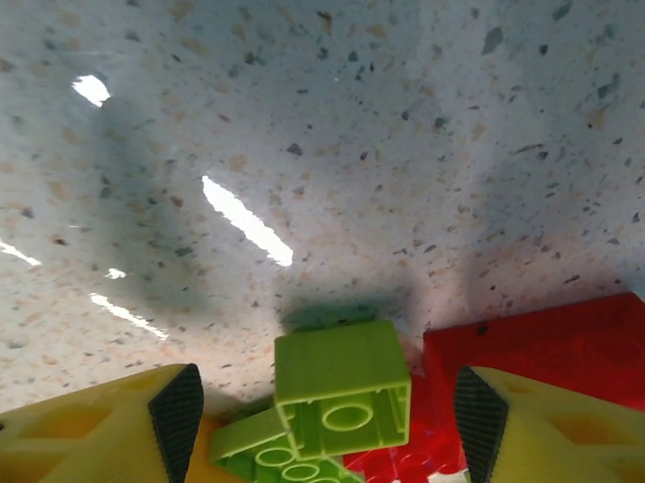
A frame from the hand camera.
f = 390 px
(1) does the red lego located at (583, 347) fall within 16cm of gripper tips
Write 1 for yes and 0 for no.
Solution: 1
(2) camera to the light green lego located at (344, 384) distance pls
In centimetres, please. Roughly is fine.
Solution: About 9cm.
